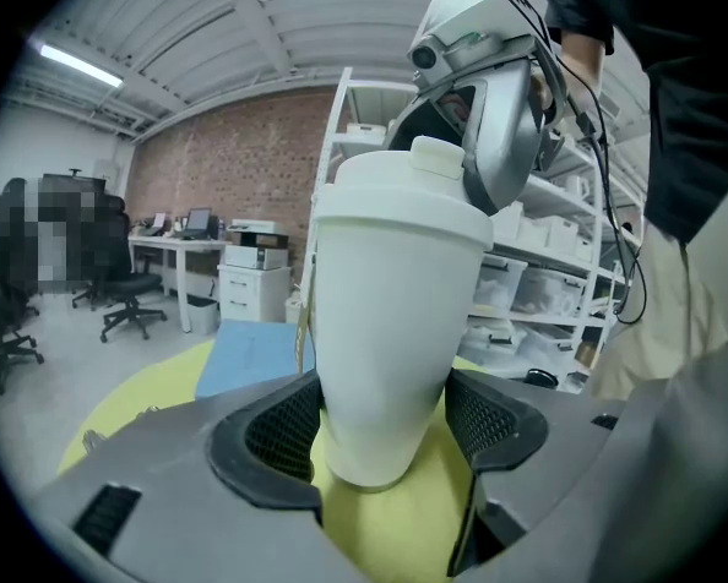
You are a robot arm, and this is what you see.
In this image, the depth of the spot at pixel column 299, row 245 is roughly 1.67 m.
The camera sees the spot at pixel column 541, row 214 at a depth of 1.23 m.
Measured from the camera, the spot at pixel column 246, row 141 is 1.47 m away.
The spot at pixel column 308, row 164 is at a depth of 1.49 m.
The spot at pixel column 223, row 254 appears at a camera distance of 1.61 m.
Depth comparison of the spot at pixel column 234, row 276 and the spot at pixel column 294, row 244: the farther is the spot at pixel column 294, row 244.
